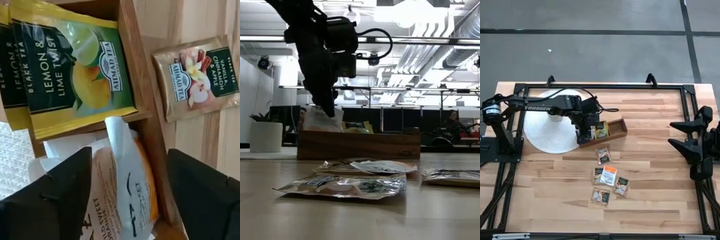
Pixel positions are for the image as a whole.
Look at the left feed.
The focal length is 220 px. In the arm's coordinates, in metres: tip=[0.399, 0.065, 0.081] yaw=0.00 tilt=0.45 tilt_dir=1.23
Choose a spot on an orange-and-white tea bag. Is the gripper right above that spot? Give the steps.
Orange-and-white tea bag: at (123, 180)
Where the gripper would land: (130, 158)
Offset right in the image ≈ -0.005 m
Offset up in the image ≈ -0.012 m
Image right, in the arm's axes = (cos(yaw), sin(yaw)) = (cos(0.00), sin(0.00)) = (1.000, 0.000)
Image up, in the arm's axes = (-sin(yaw), cos(yaw)) = (0.000, 1.000)
Move = offset right × image right + offset up × image up = -0.005 × (1.000, 0.000) + (-0.012) × (0.000, 1.000) = (-0.005, -0.012) m
Goal = tip + move = (0.399, 0.065) + (-0.005, -0.012) = (0.394, 0.053) m
Length of the move = √((-0.005)² + (-0.012)²) = 0.013 m
Lined up (within 0.02 m)? 0.013 < 0.02, so yes
